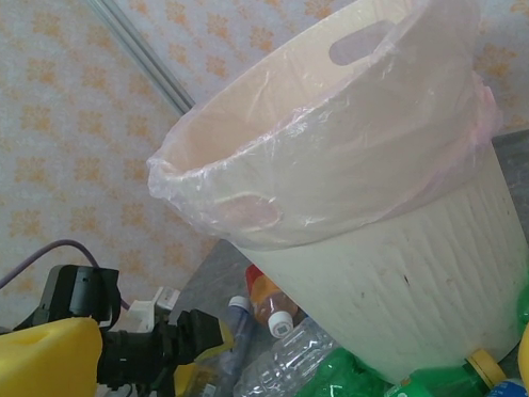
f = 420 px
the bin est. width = 9.1 inches
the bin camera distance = 9.3 inches
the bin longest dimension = 13.5 inches
